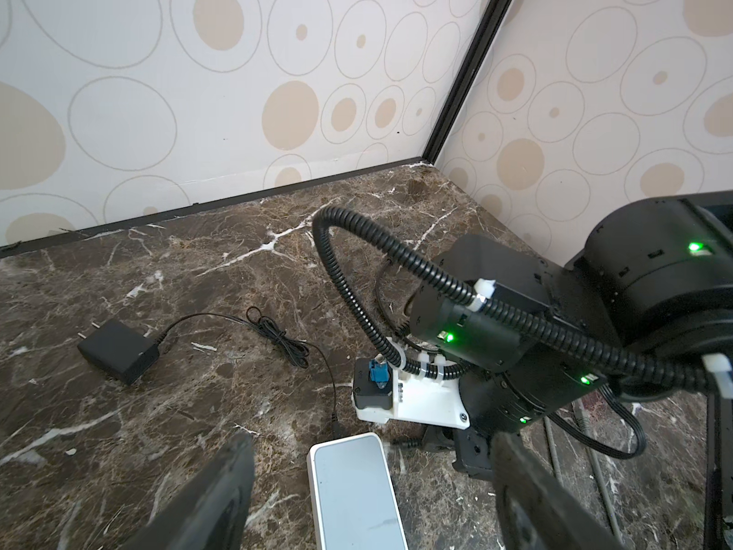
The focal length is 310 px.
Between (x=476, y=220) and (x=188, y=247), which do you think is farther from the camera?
(x=476, y=220)

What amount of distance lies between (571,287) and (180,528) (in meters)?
0.205

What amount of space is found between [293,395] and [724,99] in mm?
743

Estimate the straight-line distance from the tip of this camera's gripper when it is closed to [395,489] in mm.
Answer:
251

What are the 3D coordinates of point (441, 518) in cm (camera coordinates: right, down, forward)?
(7.3, 21.9, 29.5)

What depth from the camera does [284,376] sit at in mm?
335

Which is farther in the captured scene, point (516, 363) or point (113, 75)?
point (113, 75)

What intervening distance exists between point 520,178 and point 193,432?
0.749m

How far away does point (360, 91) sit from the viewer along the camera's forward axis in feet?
1.826

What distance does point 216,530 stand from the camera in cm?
7.5

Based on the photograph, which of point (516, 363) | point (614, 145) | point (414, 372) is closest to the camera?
point (516, 363)

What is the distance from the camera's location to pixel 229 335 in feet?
1.137

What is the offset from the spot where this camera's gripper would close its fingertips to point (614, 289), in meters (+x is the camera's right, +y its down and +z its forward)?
(0.125, -0.044, 0.060)

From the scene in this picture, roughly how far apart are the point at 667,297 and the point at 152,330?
1.331 feet

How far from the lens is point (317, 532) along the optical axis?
0.247 m

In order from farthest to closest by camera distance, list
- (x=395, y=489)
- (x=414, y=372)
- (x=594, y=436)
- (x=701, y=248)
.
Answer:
(x=594, y=436)
(x=395, y=489)
(x=414, y=372)
(x=701, y=248)

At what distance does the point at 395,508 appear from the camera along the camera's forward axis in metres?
0.269

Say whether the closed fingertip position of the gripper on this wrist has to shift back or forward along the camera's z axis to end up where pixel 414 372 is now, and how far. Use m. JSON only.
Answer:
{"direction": "forward", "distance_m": 0.139}

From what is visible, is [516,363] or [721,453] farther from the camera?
[721,453]

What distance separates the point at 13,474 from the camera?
23.1 centimetres

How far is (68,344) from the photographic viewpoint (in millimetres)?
295

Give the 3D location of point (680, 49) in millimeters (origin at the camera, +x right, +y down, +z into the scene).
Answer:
(498, -334, 480)

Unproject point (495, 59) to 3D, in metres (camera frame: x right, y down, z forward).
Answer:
(0.282, -0.440, 0.666)

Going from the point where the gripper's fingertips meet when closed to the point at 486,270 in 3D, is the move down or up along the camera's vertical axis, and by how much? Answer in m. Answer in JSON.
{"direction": "up", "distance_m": 0.053}

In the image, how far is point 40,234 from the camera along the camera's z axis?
0.371m

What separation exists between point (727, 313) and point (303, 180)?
57.6cm

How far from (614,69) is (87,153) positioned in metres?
0.810
